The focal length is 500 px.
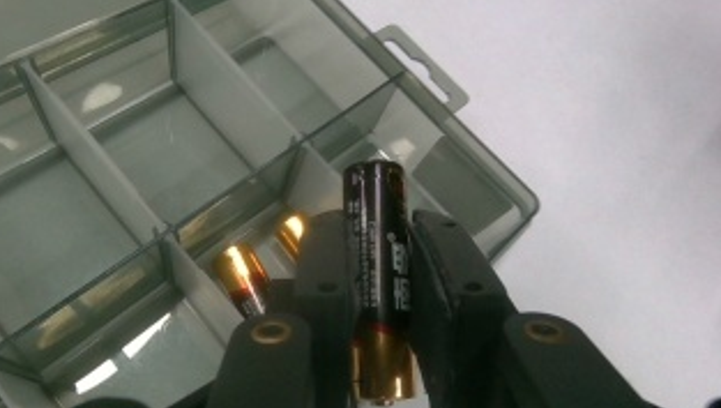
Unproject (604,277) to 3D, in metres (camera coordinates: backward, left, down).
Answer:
(-0.215, -0.102, 0.031)

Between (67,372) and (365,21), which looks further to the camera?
(365,21)

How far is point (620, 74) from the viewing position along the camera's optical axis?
0.901 feet

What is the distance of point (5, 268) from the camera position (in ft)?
0.477

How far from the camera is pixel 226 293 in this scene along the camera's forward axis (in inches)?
6.04

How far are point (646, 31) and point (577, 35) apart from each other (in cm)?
5.2

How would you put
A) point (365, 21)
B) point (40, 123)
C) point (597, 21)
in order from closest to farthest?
point (40, 123) → point (365, 21) → point (597, 21)

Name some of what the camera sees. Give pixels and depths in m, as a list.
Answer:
- divider (187, 58): 0.170 m

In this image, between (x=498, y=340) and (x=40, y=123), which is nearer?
(x=498, y=340)

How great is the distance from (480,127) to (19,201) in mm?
183

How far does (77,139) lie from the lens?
0.444 feet

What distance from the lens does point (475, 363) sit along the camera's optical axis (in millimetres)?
76

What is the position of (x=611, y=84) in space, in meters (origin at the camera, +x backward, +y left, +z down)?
(-0.269, -0.130, -0.062)

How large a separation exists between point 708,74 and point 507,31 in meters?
0.129

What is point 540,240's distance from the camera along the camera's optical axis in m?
0.213

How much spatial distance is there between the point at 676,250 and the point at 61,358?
0.250m

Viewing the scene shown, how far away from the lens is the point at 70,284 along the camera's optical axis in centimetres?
14.9

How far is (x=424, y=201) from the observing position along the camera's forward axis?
0.657ft
